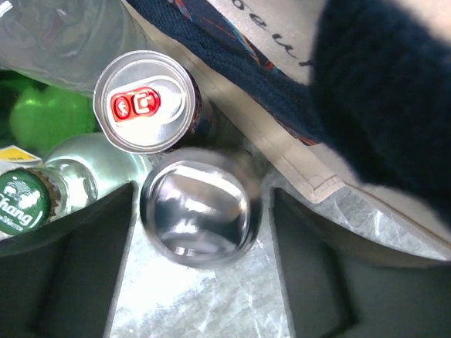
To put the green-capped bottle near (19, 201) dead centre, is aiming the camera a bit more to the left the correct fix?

yes

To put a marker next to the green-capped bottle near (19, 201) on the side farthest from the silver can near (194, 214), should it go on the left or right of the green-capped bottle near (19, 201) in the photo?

left

